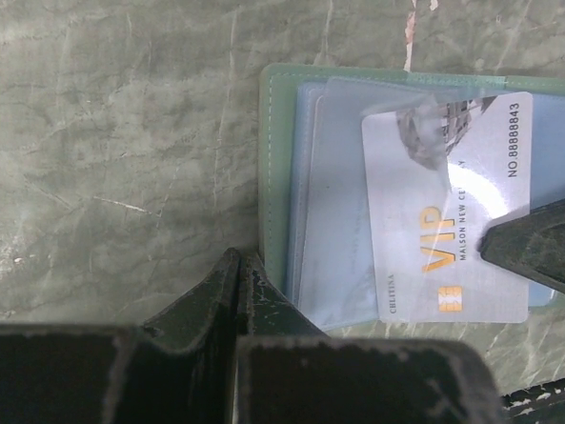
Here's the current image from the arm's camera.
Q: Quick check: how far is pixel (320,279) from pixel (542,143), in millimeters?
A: Roughly 116 mm
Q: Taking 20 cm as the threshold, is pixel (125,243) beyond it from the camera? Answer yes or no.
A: No
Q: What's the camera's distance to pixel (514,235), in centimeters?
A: Roughly 14.6 cm
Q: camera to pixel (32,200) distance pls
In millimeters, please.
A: Roughly 122 mm
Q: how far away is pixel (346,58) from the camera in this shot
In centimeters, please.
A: Roughly 14.5 cm
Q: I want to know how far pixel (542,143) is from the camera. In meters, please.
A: Roughly 0.184 m
